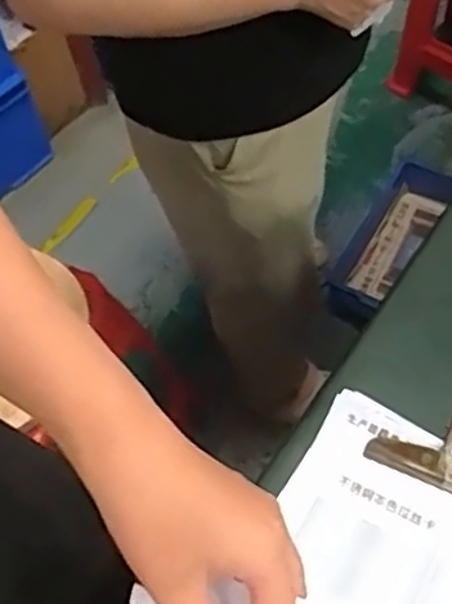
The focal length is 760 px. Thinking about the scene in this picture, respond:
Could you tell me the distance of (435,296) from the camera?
1.888ft

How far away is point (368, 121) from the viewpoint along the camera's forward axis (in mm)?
1687

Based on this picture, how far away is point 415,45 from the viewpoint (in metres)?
1.609

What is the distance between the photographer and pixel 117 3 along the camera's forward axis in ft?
1.964

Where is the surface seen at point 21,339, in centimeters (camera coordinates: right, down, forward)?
(-8.0, 1.5, 32.4)

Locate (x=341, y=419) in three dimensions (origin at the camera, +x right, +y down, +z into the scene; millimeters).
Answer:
(82, 81, 527)

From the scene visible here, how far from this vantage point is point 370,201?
61.43 inches

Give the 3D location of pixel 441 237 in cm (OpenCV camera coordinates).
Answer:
(17.9, -5.3, 61.2)

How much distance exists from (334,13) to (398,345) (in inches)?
11.53

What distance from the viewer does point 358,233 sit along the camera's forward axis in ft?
4.974

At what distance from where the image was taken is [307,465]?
1.698ft

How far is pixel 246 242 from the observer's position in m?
0.835

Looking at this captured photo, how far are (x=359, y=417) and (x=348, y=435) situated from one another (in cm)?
1.5

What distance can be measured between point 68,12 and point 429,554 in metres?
0.471

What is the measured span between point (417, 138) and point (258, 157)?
0.981 m

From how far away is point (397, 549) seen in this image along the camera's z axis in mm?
484
